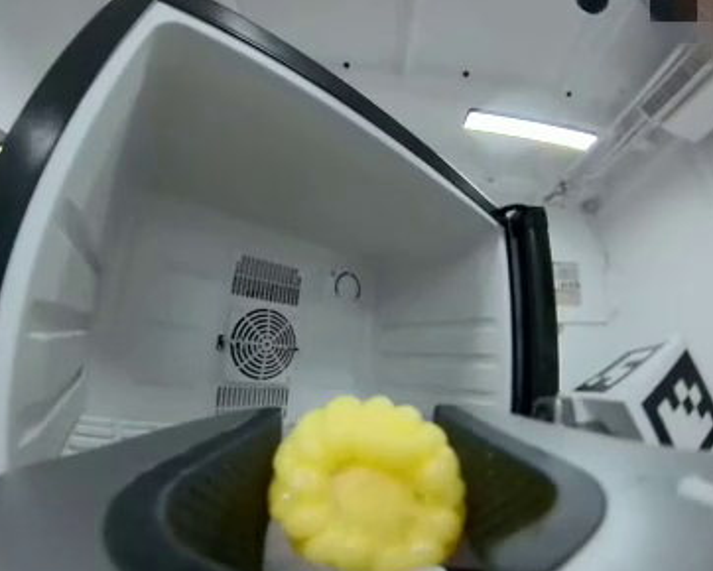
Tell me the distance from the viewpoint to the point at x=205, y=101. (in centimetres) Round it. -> 16 centimetres.
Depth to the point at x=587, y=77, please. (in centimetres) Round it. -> 196 centimetres.
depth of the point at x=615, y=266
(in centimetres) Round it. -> 340 centimetres.
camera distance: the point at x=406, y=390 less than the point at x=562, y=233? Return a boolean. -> True
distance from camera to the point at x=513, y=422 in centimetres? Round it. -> 9 centimetres.
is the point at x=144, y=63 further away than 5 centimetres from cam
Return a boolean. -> True
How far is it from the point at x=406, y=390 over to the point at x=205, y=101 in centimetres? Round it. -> 38 centimetres.
